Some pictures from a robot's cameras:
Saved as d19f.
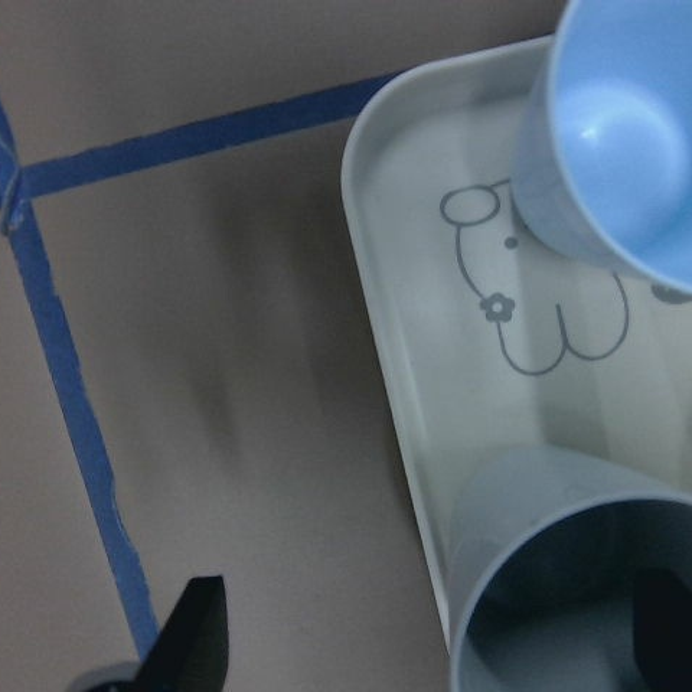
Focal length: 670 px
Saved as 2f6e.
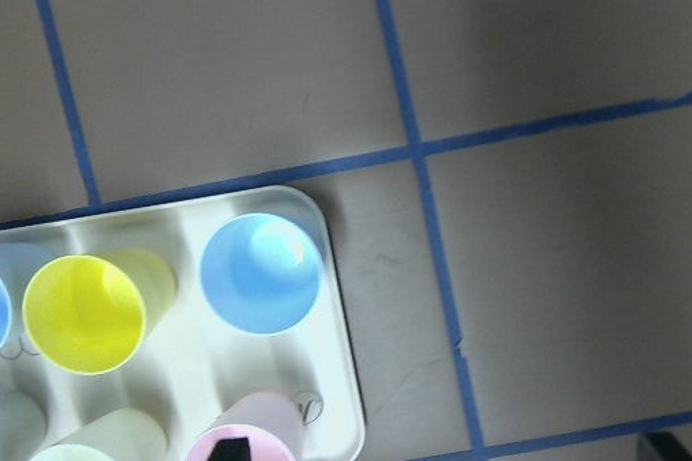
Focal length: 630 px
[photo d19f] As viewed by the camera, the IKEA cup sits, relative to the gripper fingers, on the right.
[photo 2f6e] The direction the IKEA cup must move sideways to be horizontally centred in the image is right.
